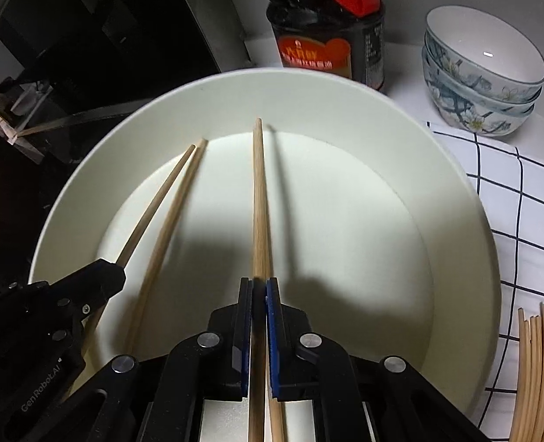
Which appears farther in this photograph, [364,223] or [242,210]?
[242,210]

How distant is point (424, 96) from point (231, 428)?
1.078ft

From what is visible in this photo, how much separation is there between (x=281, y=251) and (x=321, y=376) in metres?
0.109

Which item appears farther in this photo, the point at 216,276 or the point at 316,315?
the point at 216,276

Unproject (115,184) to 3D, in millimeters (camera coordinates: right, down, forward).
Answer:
(-137, -32, 206)

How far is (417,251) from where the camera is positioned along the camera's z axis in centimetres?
14.8

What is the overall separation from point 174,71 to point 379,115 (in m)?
0.245

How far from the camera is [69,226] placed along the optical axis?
17.9cm

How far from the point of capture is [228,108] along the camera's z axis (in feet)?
0.647

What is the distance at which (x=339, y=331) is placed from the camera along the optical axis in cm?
14.0

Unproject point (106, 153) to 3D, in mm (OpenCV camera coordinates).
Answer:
(-135, -56, 187)

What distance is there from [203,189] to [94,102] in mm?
347

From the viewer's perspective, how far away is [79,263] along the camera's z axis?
18.9 cm

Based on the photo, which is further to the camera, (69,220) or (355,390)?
(69,220)

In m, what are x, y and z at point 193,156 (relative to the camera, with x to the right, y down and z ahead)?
(-0.066, -0.055, 0.216)

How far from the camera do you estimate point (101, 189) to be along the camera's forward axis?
0.198m

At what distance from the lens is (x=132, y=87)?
30.8cm

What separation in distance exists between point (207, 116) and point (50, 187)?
0.217 metres

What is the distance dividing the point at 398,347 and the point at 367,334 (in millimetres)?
21

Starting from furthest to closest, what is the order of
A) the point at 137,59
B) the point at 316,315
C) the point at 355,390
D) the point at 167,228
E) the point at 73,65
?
the point at 73,65 > the point at 137,59 > the point at 167,228 > the point at 316,315 > the point at 355,390

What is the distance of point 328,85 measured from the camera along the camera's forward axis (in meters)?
0.152

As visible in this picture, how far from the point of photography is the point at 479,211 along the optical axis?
94mm

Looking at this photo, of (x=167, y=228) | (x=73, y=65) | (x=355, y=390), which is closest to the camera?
(x=355, y=390)
